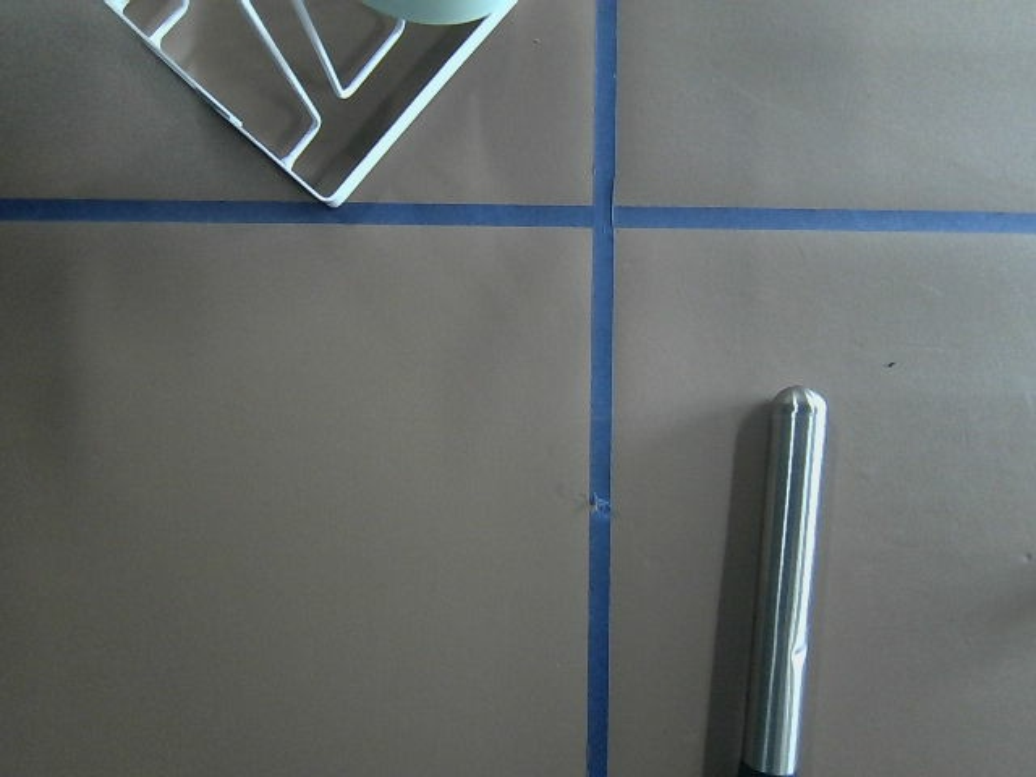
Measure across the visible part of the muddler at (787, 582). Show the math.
Physical span: about 2.4 cm
Edges: (758, 580), (813, 585)
Apparent span = sqrt((813 - 758)^2 + (585 - 580)^2) = 55 px
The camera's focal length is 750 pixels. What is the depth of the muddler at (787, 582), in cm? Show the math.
Depth = focal length * physical span / apparent span = 750 * 2.4 / 55 = 32.7 cm
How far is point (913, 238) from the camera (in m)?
0.35
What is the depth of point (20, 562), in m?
0.34
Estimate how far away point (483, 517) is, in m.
0.35
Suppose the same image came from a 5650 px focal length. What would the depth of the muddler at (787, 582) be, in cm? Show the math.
Depth = focal length * physical span / apparent span = 5650 * 2.4 / 55 = 246.5 cm
